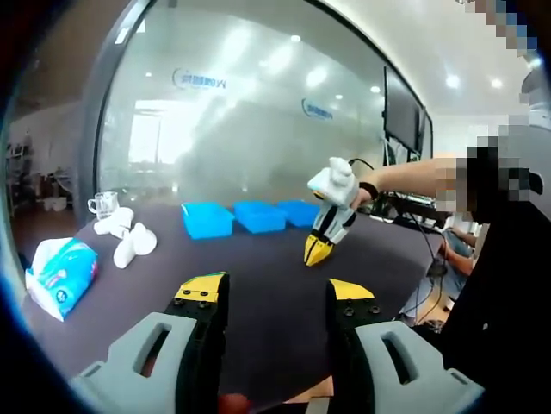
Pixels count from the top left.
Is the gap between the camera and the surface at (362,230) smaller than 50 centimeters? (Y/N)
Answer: N
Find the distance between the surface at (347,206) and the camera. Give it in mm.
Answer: 323 millimeters
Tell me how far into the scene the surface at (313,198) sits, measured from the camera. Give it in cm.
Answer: 101.1 centimeters
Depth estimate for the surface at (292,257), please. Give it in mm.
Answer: 396 millimeters
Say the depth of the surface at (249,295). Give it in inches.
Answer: 9.9 inches
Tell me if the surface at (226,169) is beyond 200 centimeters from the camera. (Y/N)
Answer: N
